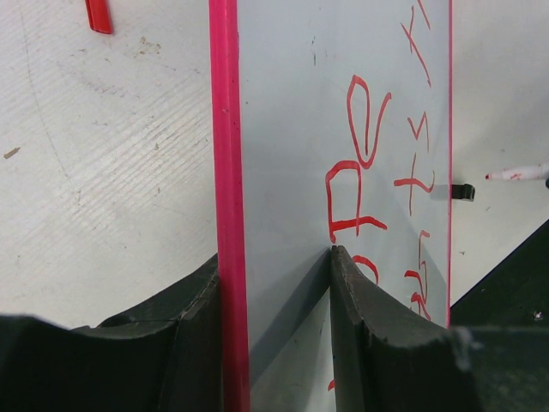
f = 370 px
> The surface at x=77, y=314 — depth, in centimeters? Round it. Leave out the unit.
30
> What's the depth of the surface at x=298, y=82 in this frame, in centimeters? Round it. Leave out the unit.
13
> I want to know how far the surface at x=241, y=28 is from the surface at x=38, y=221. Report lengths in centimeters. Round it. Leave out the unit.
26
> distance camera the surface at x=241, y=28
Report lengths in centimeters. Round it. Leave out the unit.
10
> Along the viewing direction, how far away is the surface at x=38, y=221, in centimeters? Round it. Leave out the unit.
29
> What depth does the camera see the surface at x=237, y=345 at, in centimeters? Round it. Leave out the unit.
10
